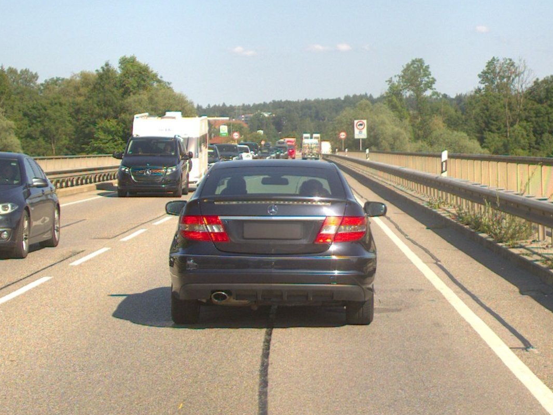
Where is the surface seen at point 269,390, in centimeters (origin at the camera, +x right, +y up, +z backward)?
(-5, -117, -1159)

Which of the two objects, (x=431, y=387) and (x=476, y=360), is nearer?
(x=431, y=387)

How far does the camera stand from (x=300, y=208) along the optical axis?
45.3ft

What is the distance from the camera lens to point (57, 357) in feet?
44.2

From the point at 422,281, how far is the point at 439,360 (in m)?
7.57

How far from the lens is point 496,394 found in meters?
11.3

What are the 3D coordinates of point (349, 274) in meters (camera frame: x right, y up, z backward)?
(0.56, -0.50, -13.66)

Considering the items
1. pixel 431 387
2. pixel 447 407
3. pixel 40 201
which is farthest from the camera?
pixel 40 201

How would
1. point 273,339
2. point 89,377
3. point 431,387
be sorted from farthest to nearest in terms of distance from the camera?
point 273,339 > point 89,377 > point 431,387

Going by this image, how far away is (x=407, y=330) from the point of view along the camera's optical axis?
50.6 ft

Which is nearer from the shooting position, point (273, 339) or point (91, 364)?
point (91, 364)

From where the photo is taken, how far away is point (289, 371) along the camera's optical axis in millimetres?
12566

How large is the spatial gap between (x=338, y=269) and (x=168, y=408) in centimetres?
322

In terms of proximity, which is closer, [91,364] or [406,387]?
[406,387]

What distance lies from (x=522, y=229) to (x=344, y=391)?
1358 centimetres

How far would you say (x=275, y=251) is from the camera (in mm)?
13756

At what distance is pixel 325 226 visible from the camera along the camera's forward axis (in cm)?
1372

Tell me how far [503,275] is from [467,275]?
43 cm

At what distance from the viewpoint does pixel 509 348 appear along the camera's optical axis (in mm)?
13811

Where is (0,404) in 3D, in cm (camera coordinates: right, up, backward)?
(-169, -119, -1103)

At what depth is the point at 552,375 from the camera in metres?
12.3

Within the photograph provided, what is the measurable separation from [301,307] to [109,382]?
206 cm

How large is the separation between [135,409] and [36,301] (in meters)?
7.81
